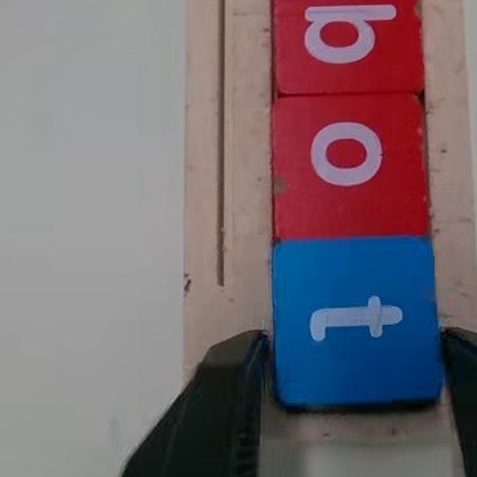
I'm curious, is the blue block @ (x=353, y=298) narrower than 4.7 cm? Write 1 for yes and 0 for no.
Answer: 1
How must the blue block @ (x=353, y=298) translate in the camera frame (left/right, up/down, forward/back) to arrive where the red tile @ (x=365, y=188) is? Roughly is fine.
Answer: 0 cm to the right / 2 cm up / 0 cm forward.
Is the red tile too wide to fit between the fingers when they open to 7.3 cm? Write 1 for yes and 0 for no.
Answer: 0
